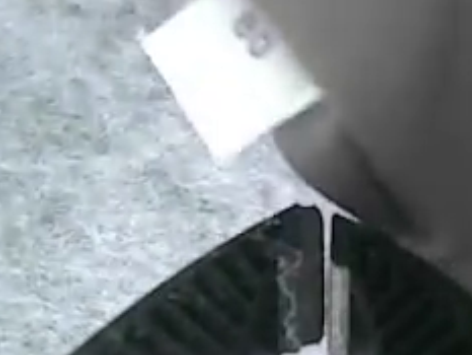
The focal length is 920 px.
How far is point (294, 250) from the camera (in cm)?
12.3
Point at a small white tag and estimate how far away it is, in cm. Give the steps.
Position in the image: (238, 82)
Edge pixels: (183, 11), (271, 129)
Span in the image = sqrt((271 - 183)^2 + (129 - 11)^2) = 147 px
Real span ≈ 2.4 cm
Distance from the camera = focal length * real span / span in the image = 920 * 2.4 / 147 = 15.0 cm
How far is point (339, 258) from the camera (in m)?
0.125
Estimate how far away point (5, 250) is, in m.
0.192
